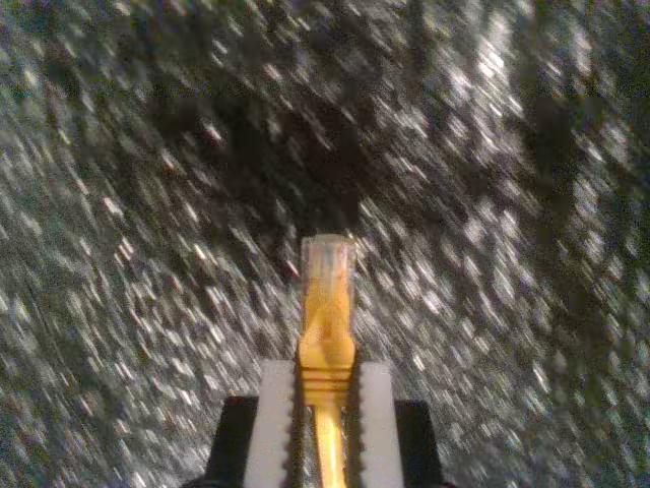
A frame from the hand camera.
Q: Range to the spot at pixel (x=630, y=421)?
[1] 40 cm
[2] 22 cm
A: [2] 22 cm
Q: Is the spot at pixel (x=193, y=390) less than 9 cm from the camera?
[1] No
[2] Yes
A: [1] No
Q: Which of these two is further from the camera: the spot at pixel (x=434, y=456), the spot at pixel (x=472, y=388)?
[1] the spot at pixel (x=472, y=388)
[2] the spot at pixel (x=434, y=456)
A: [1] the spot at pixel (x=472, y=388)
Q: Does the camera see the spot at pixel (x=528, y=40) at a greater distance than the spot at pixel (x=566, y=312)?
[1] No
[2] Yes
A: [1] No
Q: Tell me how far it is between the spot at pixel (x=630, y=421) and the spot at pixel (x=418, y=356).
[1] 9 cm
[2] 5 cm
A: [1] 9 cm
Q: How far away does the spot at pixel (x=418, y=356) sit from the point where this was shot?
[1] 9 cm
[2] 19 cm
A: [2] 19 cm
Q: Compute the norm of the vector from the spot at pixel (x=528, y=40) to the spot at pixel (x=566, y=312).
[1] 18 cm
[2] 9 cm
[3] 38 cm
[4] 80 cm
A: [2] 9 cm
